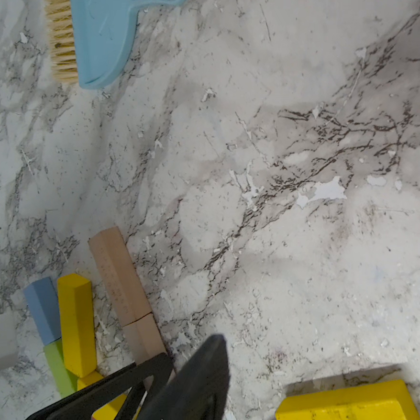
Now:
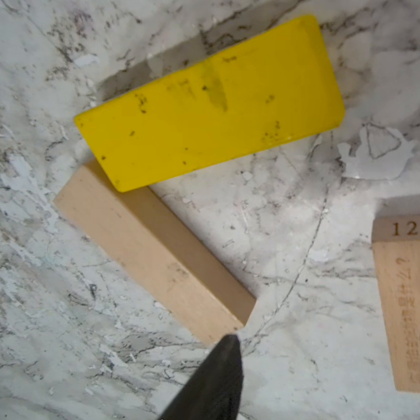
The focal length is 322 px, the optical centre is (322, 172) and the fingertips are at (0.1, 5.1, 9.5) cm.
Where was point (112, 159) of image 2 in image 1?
out of view
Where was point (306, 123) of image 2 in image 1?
out of view
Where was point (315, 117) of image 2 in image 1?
out of view
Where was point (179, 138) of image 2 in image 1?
out of view
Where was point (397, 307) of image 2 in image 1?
out of view
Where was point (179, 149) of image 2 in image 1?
out of view
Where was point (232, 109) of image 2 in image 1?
out of view
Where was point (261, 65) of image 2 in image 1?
[377, 413]
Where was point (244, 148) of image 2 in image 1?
out of view
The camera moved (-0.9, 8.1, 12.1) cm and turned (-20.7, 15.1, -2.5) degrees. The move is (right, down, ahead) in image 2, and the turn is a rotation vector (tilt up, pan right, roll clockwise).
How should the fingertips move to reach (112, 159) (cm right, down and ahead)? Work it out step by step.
In image 1: out of view, so can't triangulate
Depth by eye ~ 11.6 cm
Right of the camera = (x - centre x) * depth / focal length = (112 - 322) * 11.6 / 322 = -7.6 cm
Down from the camera = (y - centre y) * depth / focal length = (159 - 172) * 11.6 / 322 = -0.5 cm
From the fingertips = (right, down, depth) - fingertips = (-7.6, -0.5, 11.6) - (0.1, 5.1, 9.5) = (-7.7, -5.6, 2.1) cm
If I closed now, would that point be between the fingertips? no
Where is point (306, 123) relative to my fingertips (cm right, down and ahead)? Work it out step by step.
In image 1: out of view, so can't triangulate
Depth by eye ~ 9.4 cm
Right of the camera = (x - centre x) * depth / focal length = (306 - 322) * 9.4 / 322 = -0.5 cm
Down from the camera = (y - centre y) * depth / focal length = (123 - 172) * 9.4 / 322 = -1.4 cm
From the fingertips = (right, down, depth) - fingertips = (-0.5, -1.4, 9.4) - (0.1, 5.1, 9.5) = (-0.6, -6.5, -0.1) cm
If I closed now, would that point be between the fingertips? no
